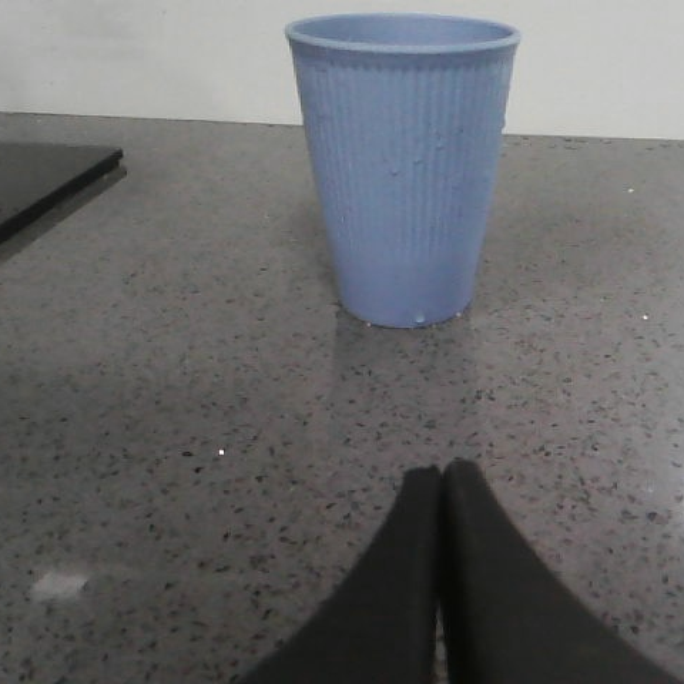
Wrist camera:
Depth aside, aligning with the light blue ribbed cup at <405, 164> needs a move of 0.012 meters to the left and 0.040 meters up.
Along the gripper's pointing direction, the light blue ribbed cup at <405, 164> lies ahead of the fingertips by 0.141 meters.
